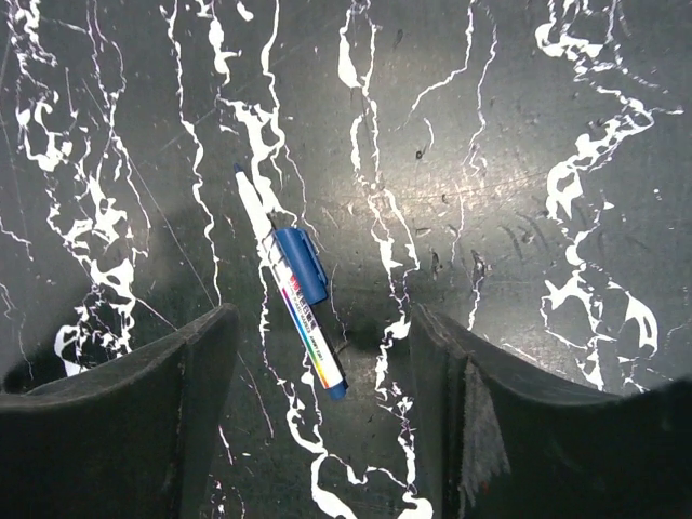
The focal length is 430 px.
Camera distance of the spot at pixel 328,52? Tell me briefly. Answer: The depth is 22.0 centimeters.
Could you tell me how far apart the spot at pixel 212,350 and the spot at pixel 15,333 really are? Tell me briefly. Answer: Straight line: 21.9 centimeters.
which one is more distant the spot at pixel 519,66 or the spot at pixel 212,350
Tell me briefly. Answer: The spot at pixel 519,66 sits farther back.
I'd like the distance from the camera to the spot at pixel 540,156. Tell me briefly. Answer: The camera is 20.7 centimeters from the spot at pixel 540,156.
What's the camera's distance to the spot at pixel 15,333? Tell me briefly. Answer: Around 25.5 centimeters.
How much farther away does the spot at pixel 285,110 sit than the spot at pixel 151,483? Tell me briefly. Answer: Just about 14.8 centimeters.
